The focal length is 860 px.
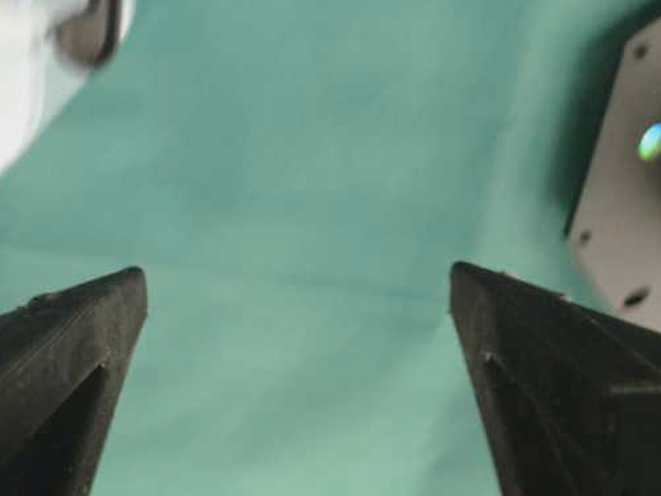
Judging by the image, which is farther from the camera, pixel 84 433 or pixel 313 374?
pixel 313 374

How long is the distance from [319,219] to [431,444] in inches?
5.16

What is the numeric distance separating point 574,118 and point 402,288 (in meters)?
0.10

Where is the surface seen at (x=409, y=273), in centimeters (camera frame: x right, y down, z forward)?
(3.6, 1.2, 39.1)

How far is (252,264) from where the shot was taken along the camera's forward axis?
38.6 centimetres

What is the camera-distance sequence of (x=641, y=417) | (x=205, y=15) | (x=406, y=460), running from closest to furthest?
(x=641, y=417) → (x=205, y=15) → (x=406, y=460)

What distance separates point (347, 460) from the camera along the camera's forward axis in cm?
42.7

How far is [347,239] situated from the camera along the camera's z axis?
1.257 feet

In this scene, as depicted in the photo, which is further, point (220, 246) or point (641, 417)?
point (220, 246)

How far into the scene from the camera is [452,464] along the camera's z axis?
16.90 inches

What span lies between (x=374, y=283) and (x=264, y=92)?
100 mm

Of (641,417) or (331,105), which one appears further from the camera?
(331,105)

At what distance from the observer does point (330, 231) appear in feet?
1.25

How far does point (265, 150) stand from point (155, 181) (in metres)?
0.05

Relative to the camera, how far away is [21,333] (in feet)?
0.37

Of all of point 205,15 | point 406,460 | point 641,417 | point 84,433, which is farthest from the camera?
point 406,460

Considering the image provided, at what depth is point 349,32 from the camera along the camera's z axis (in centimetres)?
34.8

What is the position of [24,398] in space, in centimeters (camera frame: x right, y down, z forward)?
(-3.7, 1.8, 10.4)

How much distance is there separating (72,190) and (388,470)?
0.20 metres

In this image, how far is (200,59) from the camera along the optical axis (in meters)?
0.35

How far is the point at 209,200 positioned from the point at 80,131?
6.2 centimetres

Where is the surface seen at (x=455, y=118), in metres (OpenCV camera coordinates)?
(0.052, -0.054, 0.363)

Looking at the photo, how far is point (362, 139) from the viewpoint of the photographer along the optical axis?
14.40 inches
